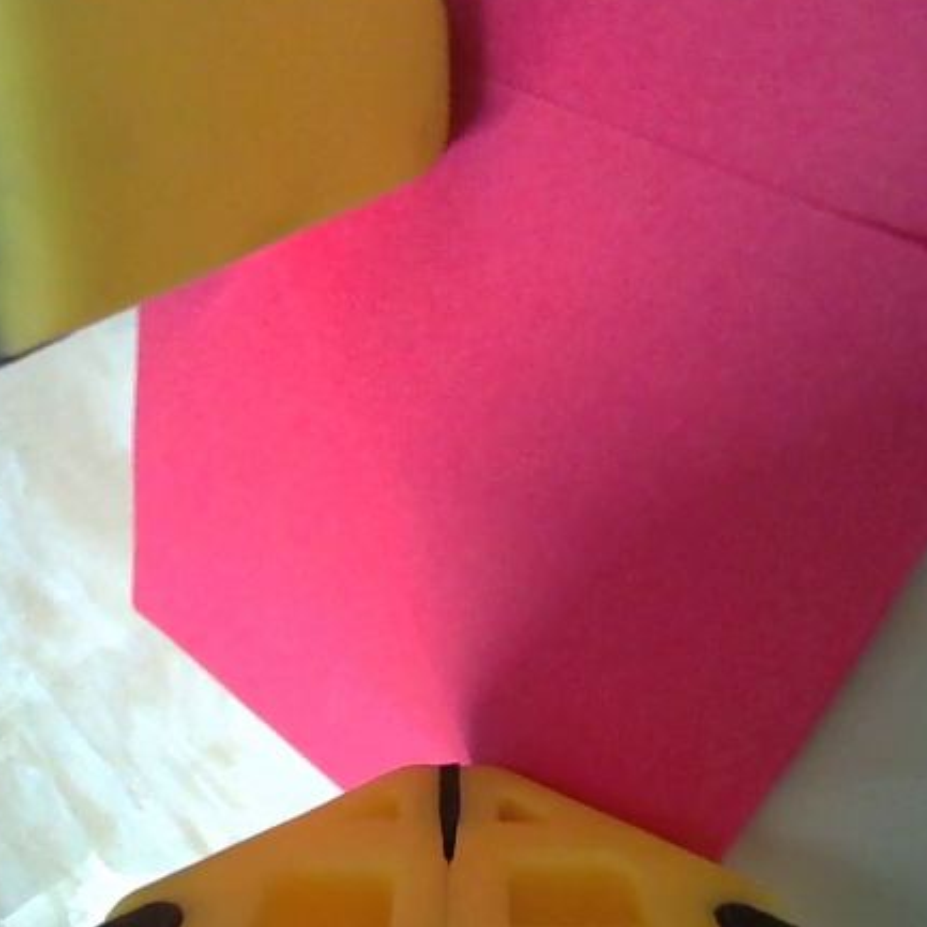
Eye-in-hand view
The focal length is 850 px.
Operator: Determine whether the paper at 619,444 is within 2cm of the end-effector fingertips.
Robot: no
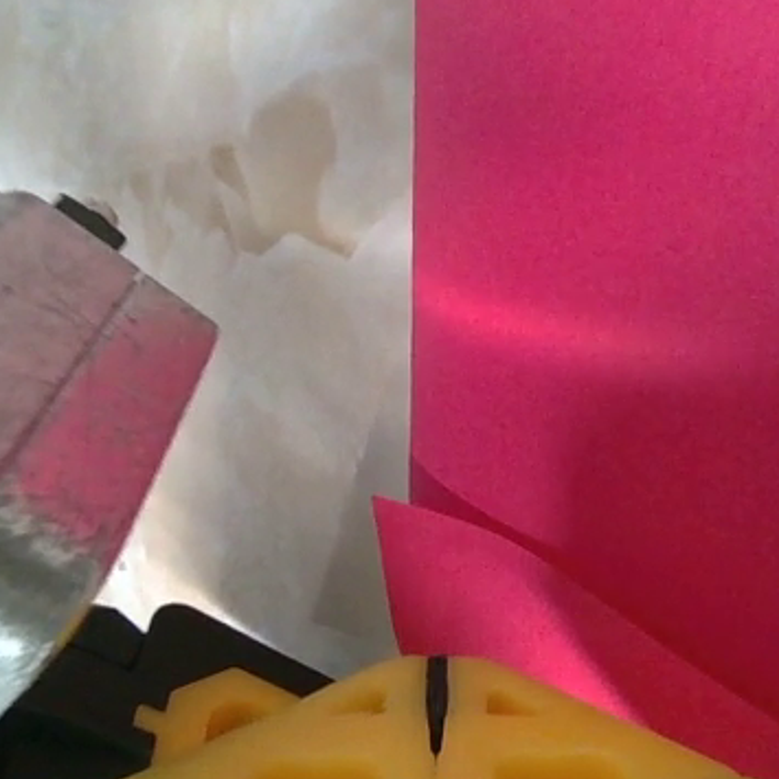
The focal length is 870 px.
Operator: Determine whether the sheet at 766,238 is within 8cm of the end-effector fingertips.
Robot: yes
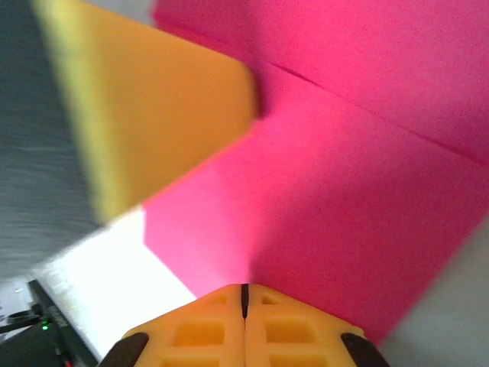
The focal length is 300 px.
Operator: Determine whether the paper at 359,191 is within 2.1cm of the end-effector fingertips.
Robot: no
